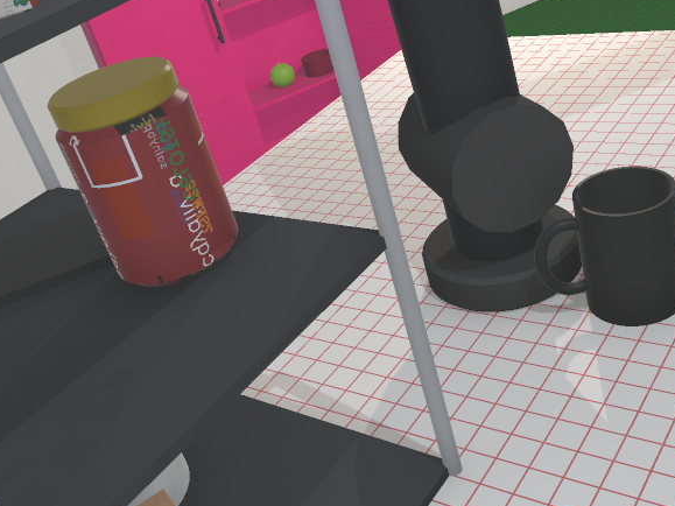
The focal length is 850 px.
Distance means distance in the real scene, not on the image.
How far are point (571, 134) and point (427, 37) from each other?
1.294 ft

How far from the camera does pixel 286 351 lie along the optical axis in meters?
0.759

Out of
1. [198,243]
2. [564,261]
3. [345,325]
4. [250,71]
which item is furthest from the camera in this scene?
[250,71]

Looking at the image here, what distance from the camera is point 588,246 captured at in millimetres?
651

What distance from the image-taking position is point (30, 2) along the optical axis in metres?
0.327

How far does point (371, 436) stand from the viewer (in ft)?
2.056

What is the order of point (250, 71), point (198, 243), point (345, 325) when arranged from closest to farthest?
point (198, 243), point (345, 325), point (250, 71)

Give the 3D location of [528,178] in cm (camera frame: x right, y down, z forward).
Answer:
(15.2, -5.9, 67.7)

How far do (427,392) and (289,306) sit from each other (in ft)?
0.457

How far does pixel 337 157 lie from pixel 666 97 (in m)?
0.400

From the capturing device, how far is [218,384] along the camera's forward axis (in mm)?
411

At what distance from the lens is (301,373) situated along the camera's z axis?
2.382ft

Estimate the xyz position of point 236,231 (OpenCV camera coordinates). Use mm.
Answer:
(-62, -13, 525)

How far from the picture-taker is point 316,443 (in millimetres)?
636

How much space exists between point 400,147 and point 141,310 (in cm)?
33.9

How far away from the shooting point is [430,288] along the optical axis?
78.3 cm

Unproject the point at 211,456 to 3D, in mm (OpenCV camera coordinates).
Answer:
(-96, 155, 655)

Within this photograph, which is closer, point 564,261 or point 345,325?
point 564,261

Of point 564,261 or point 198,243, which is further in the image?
point 564,261

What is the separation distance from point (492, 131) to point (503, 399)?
20.2 centimetres

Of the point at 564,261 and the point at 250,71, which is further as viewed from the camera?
the point at 250,71

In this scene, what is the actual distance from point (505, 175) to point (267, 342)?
0.310m

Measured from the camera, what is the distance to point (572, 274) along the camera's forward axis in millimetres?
728
